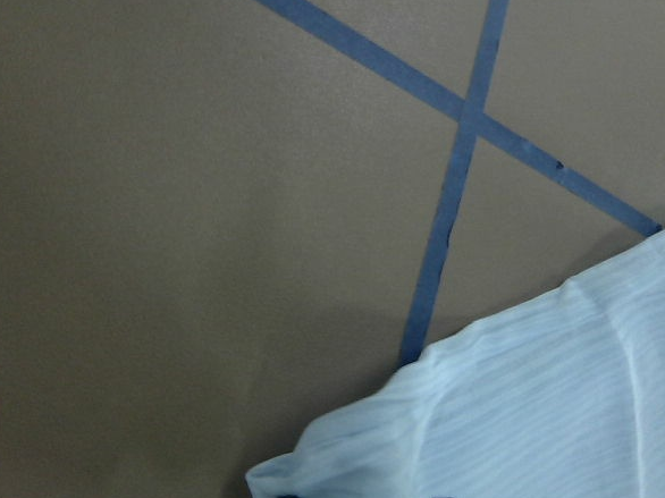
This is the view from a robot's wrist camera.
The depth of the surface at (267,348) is 6.3in.
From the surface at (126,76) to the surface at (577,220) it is 7.3in.
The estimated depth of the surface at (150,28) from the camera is 5.8in.
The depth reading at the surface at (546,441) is 8.3in.
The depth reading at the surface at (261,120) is 6.4in.
